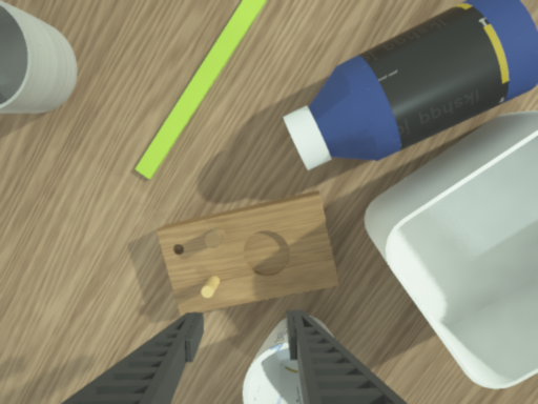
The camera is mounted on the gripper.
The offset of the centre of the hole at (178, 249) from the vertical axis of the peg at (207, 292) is 3cm.
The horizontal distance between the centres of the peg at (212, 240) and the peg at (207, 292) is 3cm.
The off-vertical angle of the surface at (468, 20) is 52 degrees.
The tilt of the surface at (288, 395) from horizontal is 78 degrees.
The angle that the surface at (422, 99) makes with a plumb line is 76 degrees.
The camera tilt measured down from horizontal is 79 degrees.
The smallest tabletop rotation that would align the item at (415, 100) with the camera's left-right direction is 26 degrees.
